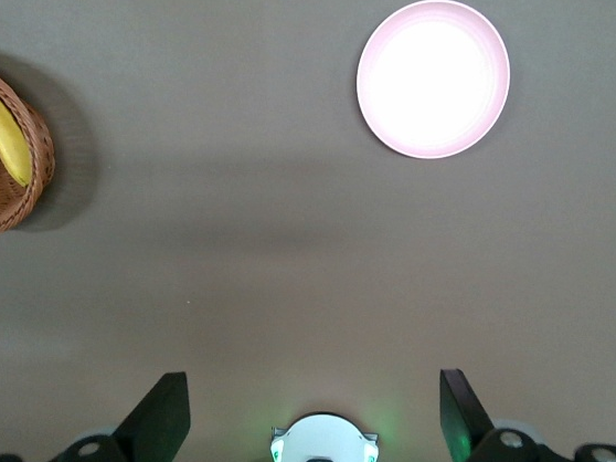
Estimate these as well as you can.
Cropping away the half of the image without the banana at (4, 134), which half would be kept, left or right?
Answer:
Left.
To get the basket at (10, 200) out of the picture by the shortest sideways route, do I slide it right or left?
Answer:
Left.
